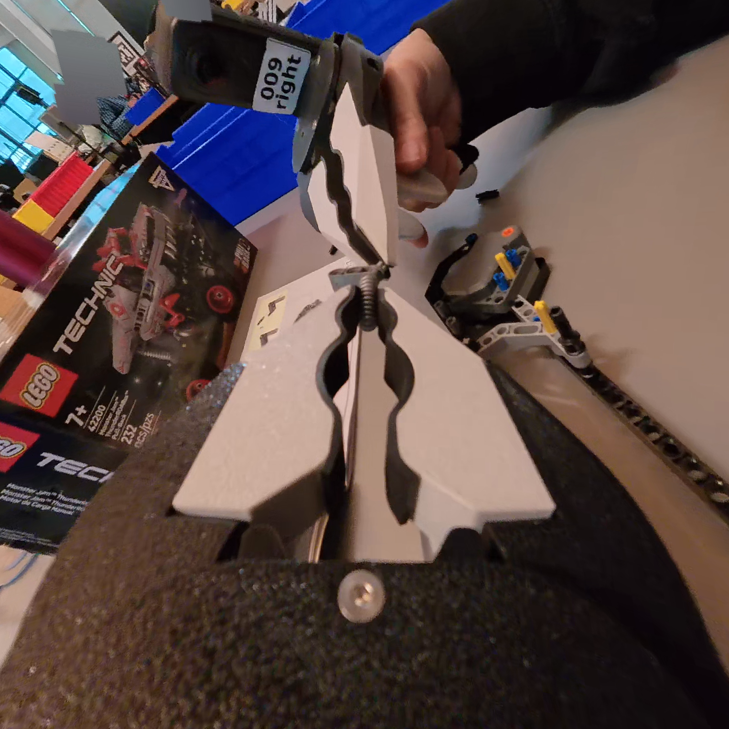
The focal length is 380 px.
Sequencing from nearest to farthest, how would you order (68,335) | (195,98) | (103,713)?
(103,713) → (195,98) → (68,335)

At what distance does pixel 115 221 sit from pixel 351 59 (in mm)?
230

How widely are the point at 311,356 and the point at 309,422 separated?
0.022 meters

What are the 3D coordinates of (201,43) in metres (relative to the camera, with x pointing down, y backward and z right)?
(-0.168, -0.186, -0.085)

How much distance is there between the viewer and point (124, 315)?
28.7 centimetres

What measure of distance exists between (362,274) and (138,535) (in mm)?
110

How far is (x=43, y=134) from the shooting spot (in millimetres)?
4097

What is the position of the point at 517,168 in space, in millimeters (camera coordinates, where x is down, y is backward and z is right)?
(-145, -269, 112)

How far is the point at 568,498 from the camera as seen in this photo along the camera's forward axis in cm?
6.9

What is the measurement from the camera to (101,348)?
26.7 cm

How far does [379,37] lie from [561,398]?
0.640 m

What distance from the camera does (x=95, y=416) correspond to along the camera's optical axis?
0.256m

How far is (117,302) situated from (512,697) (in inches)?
12.69

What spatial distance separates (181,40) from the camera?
18.0 centimetres

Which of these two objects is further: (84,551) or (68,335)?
(68,335)

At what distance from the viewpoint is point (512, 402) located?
0.087 m

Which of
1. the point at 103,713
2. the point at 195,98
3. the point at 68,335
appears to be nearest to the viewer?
the point at 103,713

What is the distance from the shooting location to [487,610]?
0.169ft

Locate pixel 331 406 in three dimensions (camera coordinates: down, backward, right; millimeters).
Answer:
(8, -85, -7)

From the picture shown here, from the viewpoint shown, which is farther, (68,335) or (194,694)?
(68,335)

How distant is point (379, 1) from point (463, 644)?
725 mm

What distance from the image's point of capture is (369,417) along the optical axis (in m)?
0.237
